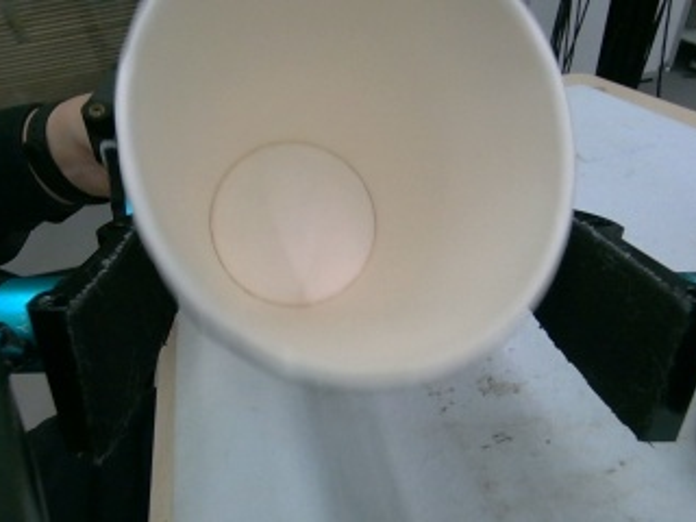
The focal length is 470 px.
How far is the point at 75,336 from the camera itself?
2.59 inches

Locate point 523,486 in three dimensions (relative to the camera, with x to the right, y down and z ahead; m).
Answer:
(0.078, 0.101, 0.216)

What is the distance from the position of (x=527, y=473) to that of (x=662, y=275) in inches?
6.83

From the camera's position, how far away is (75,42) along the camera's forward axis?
1.727 meters

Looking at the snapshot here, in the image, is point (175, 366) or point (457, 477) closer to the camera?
point (457, 477)

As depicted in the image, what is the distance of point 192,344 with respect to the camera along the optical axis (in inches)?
12.04

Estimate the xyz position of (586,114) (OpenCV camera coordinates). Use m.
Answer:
(0.259, -0.161, 0.534)

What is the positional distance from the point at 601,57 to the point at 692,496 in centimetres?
138.2

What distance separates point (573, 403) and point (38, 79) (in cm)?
217.4

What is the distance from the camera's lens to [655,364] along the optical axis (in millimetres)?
77

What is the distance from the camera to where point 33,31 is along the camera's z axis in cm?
167.5

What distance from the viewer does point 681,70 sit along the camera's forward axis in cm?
231.3

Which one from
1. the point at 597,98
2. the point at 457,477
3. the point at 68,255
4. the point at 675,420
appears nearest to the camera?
the point at 675,420

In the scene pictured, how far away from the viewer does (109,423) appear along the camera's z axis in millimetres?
75

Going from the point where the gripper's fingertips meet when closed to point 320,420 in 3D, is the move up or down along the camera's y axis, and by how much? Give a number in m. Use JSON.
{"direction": "down", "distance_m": 0.077}

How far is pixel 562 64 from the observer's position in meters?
1.209

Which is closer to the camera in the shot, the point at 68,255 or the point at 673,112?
the point at 673,112

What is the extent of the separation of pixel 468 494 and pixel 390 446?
0.136 feet

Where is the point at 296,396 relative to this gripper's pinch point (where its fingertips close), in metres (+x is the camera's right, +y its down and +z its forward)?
(-0.030, 0.068, 0.153)

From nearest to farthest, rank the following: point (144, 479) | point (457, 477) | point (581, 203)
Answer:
point (457, 477)
point (144, 479)
point (581, 203)

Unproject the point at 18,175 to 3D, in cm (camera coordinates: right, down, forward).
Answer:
(-20.1, -5.2, 27.2)

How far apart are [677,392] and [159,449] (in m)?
0.241

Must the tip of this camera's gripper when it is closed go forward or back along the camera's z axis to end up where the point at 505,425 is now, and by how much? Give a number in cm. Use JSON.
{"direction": "forward", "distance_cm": 12.8}

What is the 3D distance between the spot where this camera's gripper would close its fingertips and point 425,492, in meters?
0.146

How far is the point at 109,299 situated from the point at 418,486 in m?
0.189

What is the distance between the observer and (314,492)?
0.220 meters

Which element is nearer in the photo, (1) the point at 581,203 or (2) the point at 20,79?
(1) the point at 581,203
